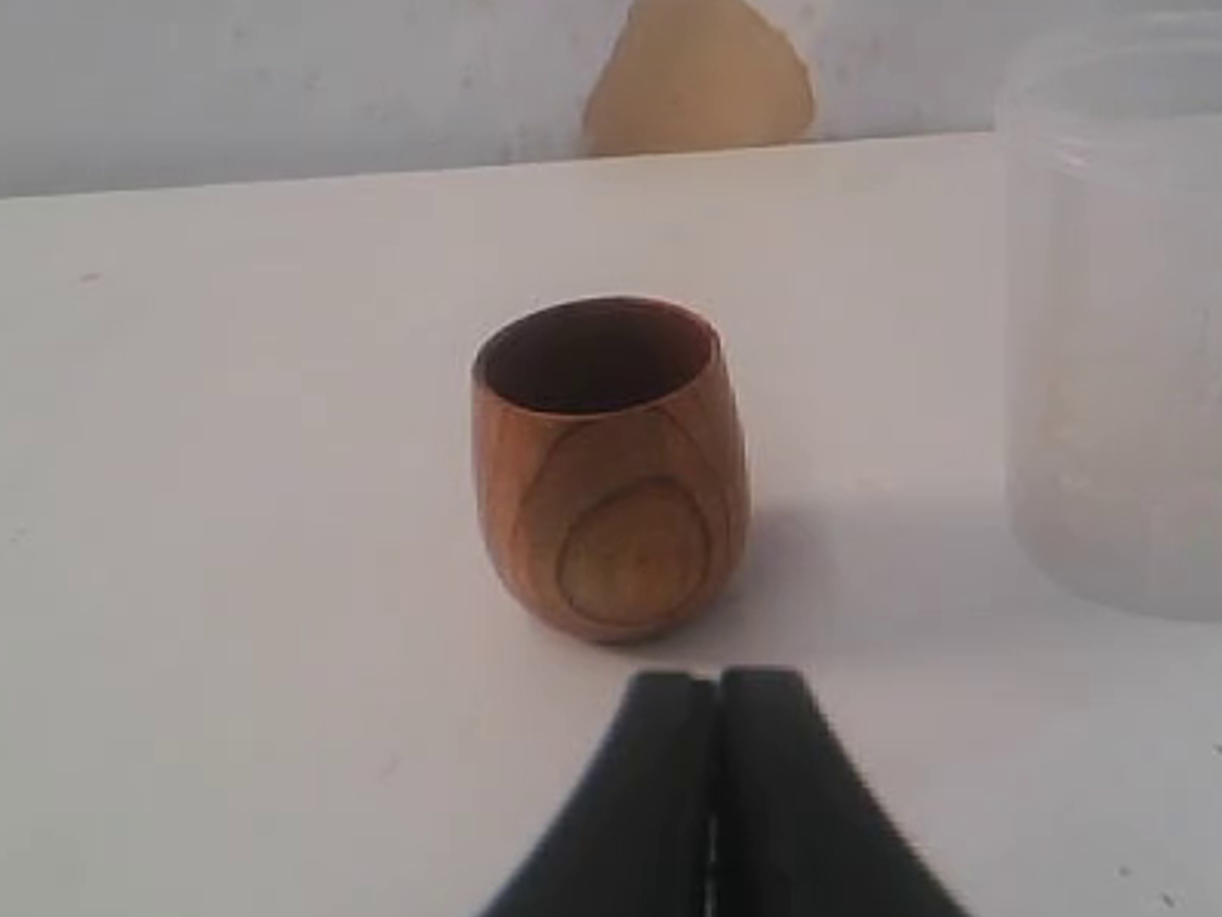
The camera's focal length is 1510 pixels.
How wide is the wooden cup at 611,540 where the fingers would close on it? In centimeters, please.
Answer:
approximately 6.8 centimeters
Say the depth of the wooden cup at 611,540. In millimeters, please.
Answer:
approximately 381 millimeters
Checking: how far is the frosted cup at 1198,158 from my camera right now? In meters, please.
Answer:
approximately 0.348 meters
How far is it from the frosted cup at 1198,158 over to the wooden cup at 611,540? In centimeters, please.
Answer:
approximately 16.8 centimeters
